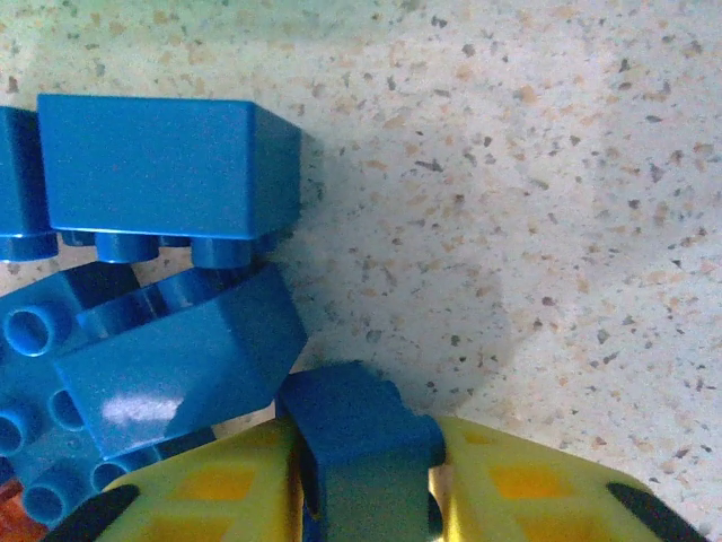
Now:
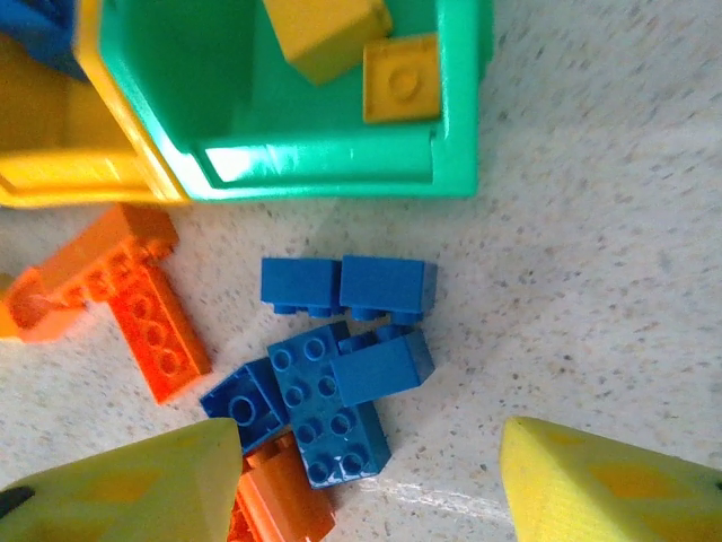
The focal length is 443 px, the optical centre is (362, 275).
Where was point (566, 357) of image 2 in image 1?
[546, 301]
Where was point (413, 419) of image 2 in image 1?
hidden
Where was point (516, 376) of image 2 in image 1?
[456, 340]
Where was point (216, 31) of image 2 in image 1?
out of view
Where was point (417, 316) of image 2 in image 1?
[254, 245]
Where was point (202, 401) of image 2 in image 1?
out of view
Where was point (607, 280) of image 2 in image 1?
[628, 152]
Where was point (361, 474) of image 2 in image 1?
out of view
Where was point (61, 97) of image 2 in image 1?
out of view
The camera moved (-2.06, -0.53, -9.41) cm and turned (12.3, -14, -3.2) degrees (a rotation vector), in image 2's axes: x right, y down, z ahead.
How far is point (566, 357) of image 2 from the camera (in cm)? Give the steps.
Same point in image 1: (546, 301)
Lens distortion: small
Corrected for the turn = (546, 301) rotated by (-12.3, 14, 3.2) degrees = (698, 427)
Shift in x = 698 - 566 = 132 px
Pixels from centre = 698 - 362 = 336 px
Depth = (focal length × move right - pixels from centre × move ahead) / shift = (443 × (-2.06) - 336 × (-9.41)) / 132 = (-912.58 - (-3161.76)) / 132 = 2249.18 / 132 = 17.0 cm
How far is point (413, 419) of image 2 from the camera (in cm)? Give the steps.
Same point in image 1: hidden, so can't triangulate
Estimated depth ≈ 19.1 cm
